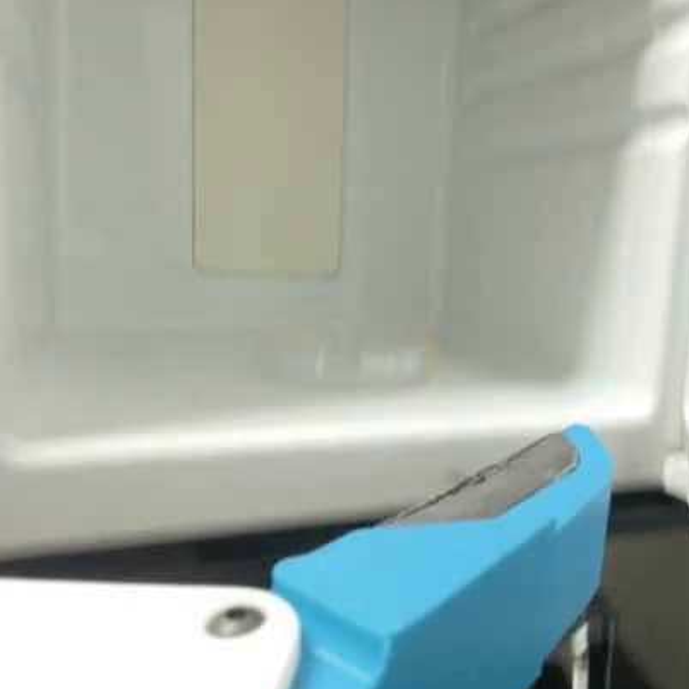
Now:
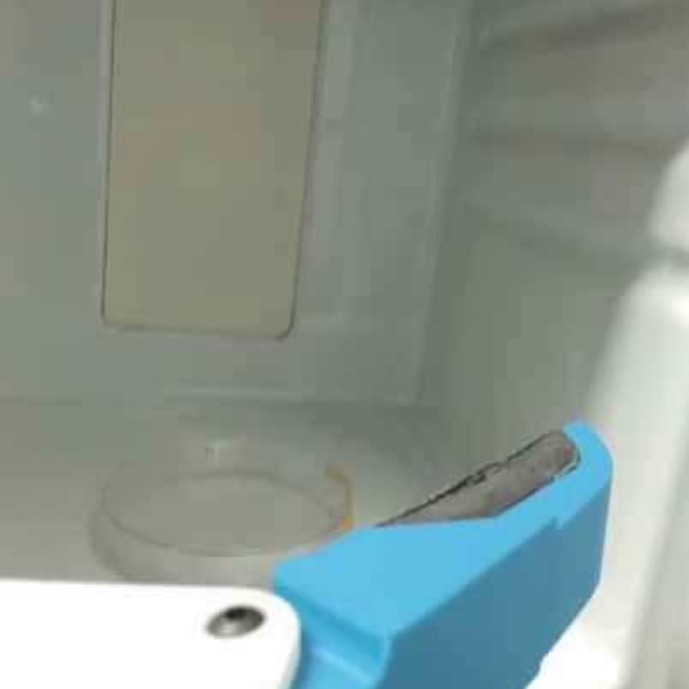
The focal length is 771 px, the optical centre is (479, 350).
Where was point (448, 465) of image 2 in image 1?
[482, 353]
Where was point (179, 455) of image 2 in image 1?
[272, 353]
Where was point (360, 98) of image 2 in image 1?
[381, 78]
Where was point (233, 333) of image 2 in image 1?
[294, 272]
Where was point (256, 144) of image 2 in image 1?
[304, 116]
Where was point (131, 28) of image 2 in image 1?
[207, 28]
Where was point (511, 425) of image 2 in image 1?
[536, 295]
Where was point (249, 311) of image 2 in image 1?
[305, 253]
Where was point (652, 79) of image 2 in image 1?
[618, 9]
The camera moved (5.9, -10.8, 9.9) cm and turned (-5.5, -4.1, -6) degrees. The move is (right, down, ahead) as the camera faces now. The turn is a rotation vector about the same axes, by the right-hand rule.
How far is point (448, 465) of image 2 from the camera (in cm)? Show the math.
In image 1: (482, 353)
Lens distortion: small
Corrected for the turn = (482, 353) rotated by (5.5, 4.1, 6) degrees = (541, 282)
Parallax in y = 282 - 465 = -183 px
Pixels from centre = 282 - 350 = -68 px
Depth = (focal length * move down - pixels from centre * move ahead) / parallax = (771 * (-10.8) - (-68) * 9.9) / (-183) = (-8326.8 - (-673.2)) / (-183) = -7653.6 / (-183) = 41.8 cm
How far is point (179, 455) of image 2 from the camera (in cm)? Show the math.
In image 1: (272, 353)
Lens distortion: small
Corrected for the turn = (272, 353) rotated by (5.5, 4.1, 6) degrees = (334, 261)
Parallax in y = 261 - 455 = -194 px
Pixels from centre = 261 - 350 = -89 px
Depth = (focal length * move down - pixels from centre * move ahead) / parallax = (771 * (-10.8) - (-89) * 9.9) / (-194) = (-8326.8 - (-881.1)) / (-194) = -7445.7 / (-194) = 38.4 cm
